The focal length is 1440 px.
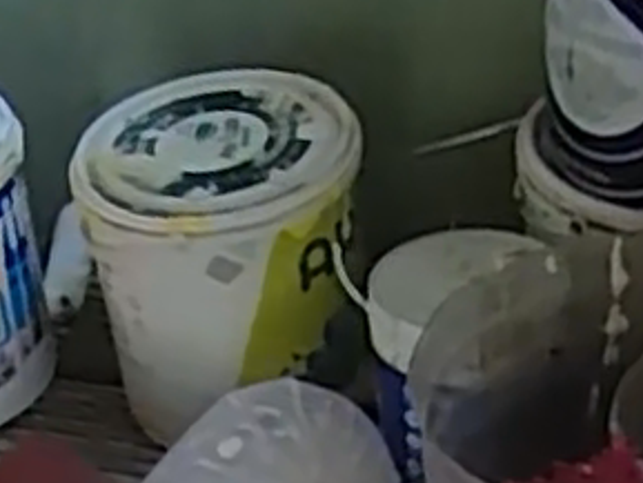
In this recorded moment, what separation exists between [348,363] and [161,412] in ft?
0.423

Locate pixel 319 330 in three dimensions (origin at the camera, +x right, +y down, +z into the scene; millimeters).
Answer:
(-2, 52, 858)

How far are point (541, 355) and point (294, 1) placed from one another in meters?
0.326

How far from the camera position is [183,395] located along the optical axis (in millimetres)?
891

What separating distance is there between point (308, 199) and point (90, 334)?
0.902 ft

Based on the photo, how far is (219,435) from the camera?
0.777 m

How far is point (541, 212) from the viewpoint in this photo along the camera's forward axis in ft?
2.686

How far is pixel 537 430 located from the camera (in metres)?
0.767

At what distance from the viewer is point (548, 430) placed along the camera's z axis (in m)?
0.771

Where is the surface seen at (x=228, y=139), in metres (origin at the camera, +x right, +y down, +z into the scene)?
(-0.055, -0.060, 0.852)

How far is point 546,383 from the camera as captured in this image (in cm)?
74.7

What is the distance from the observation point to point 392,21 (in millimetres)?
931

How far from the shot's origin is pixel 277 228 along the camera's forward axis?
812 mm

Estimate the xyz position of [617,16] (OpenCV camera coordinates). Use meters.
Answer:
(0.135, -0.104, 0.710)

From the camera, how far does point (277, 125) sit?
0.863 m
